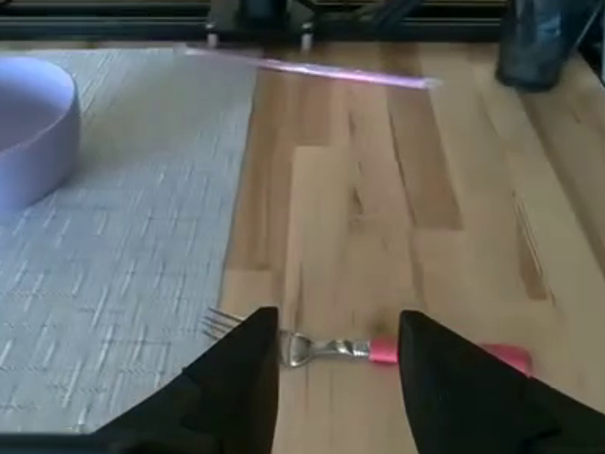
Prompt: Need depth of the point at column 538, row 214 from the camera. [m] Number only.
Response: 0.394

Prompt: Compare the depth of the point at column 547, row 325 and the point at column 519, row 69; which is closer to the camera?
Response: point at column 547, row 325

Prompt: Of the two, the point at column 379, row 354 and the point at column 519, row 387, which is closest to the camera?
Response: point at column 519, row 387

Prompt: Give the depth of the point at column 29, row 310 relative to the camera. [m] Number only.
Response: 0.334

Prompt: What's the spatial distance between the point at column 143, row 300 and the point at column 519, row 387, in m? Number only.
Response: 0.302

